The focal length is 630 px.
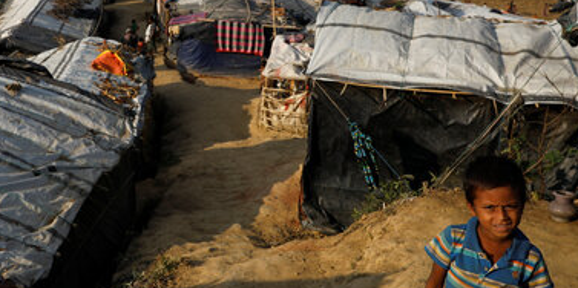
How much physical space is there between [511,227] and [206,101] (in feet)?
47.3

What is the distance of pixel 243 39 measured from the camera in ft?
65.2

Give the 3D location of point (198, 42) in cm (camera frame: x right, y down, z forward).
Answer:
(-288, -324, 1992)

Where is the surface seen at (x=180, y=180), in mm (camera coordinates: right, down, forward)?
(-2134, 705, 12239)

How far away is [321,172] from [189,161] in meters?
3.98

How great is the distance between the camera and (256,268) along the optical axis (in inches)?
307

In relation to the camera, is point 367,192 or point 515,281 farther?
point 367,192

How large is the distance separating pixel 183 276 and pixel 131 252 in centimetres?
156

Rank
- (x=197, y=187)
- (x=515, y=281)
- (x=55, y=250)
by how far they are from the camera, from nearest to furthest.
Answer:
(x=515, y=281) < (x=55, y=250) < (x=197, y=187)

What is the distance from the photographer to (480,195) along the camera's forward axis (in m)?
3.44

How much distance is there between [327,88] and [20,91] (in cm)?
489

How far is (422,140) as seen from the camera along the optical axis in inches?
387

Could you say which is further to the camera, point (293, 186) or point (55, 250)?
point (293, 186)

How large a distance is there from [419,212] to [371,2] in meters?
22.2

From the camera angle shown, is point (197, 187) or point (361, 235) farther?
point (197, 187)

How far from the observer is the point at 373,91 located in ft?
31.7

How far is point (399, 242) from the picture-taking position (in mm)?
7662

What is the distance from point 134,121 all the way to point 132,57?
442 cm

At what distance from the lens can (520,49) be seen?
10.00 metres

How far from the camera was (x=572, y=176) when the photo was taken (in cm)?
911

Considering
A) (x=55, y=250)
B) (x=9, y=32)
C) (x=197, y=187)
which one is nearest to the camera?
(x=55, y=250)

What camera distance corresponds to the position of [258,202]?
11.1 m

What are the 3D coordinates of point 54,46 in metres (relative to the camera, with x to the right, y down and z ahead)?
(-6.70, -2.78, 17.60)
